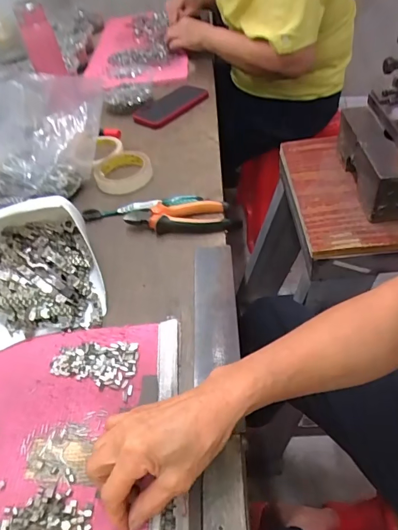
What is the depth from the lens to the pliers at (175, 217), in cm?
58.1
